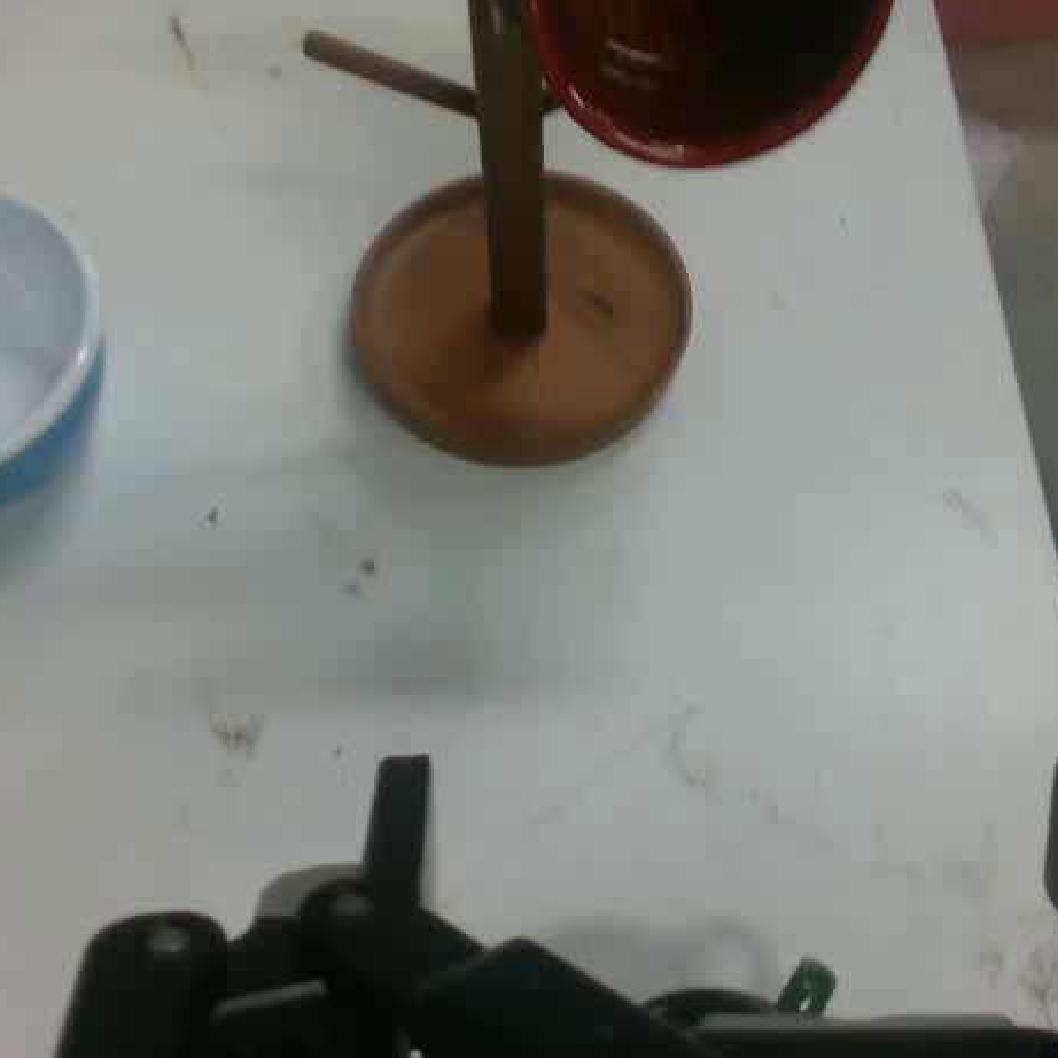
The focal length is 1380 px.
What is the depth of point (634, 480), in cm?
58.0
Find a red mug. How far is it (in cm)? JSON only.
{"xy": [689, 72], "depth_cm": 45.6}
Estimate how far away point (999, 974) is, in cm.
48.3
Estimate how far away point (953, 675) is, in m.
0.53
